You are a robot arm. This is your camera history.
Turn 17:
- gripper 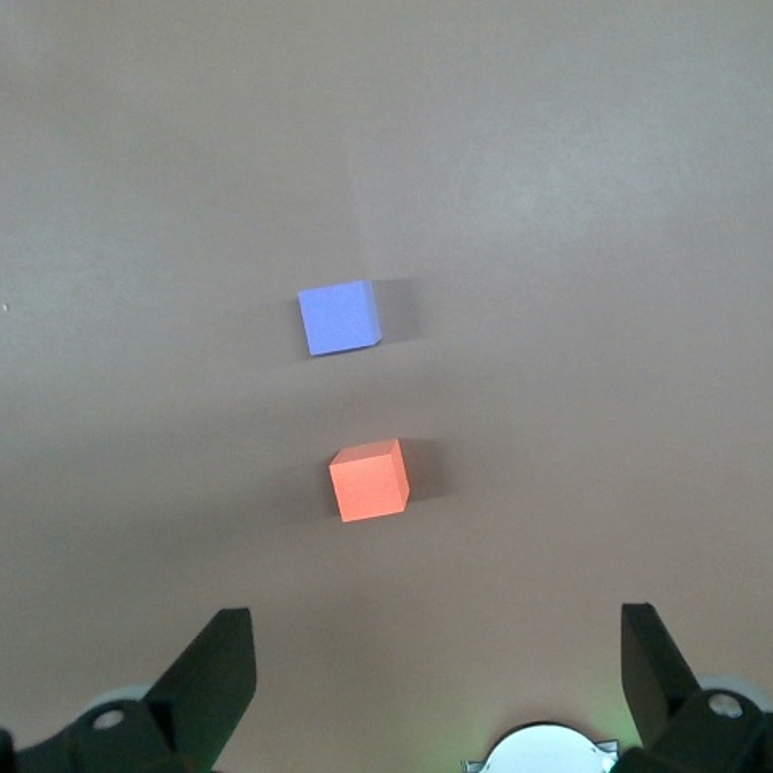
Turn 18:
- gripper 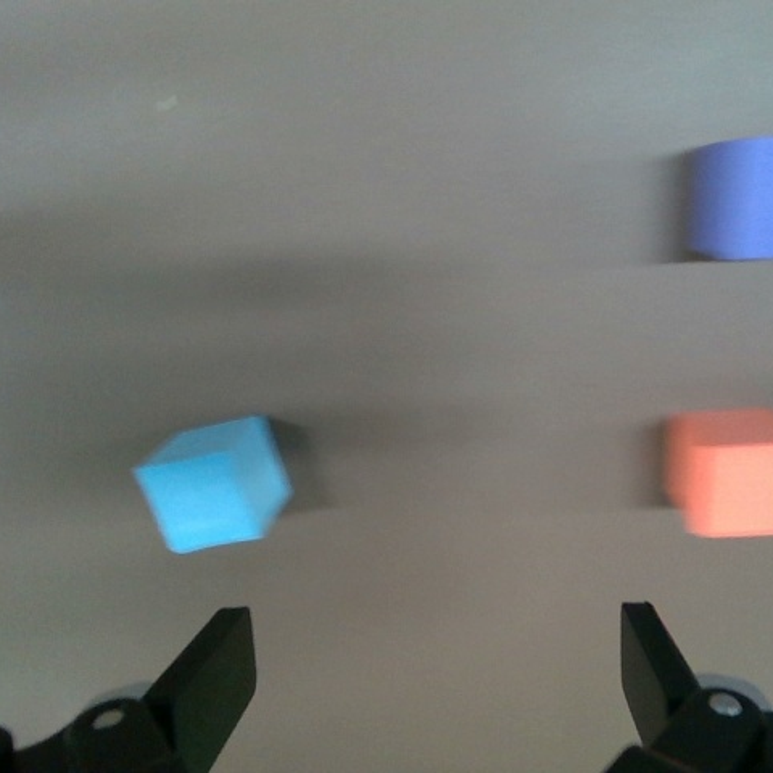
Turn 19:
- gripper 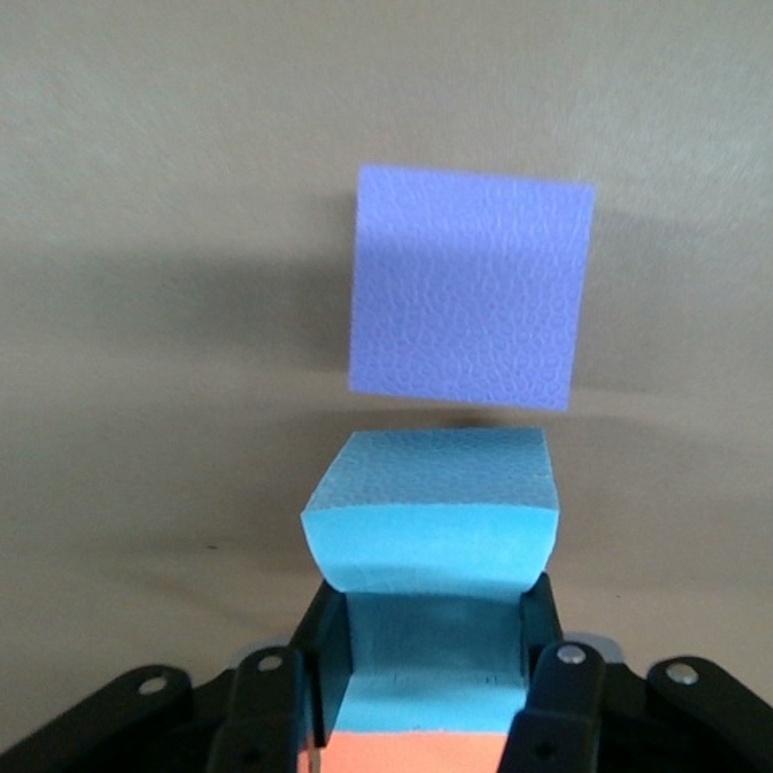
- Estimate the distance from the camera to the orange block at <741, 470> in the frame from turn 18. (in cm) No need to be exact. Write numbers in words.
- thirty-seven centimetres
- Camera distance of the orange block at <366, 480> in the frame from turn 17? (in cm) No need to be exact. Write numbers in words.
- sixty-one centimetres
